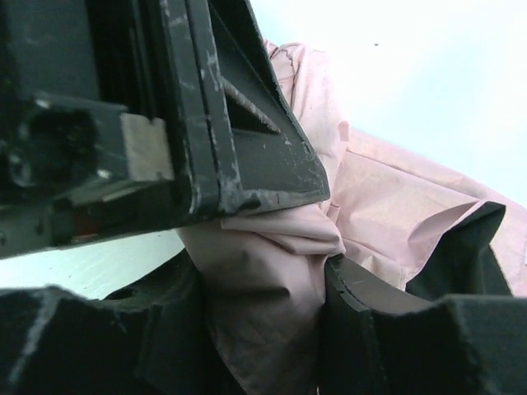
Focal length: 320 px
The left/right gap between the gripper fingers and the fabric seen at x=392, y=206 measures 7 cm right.
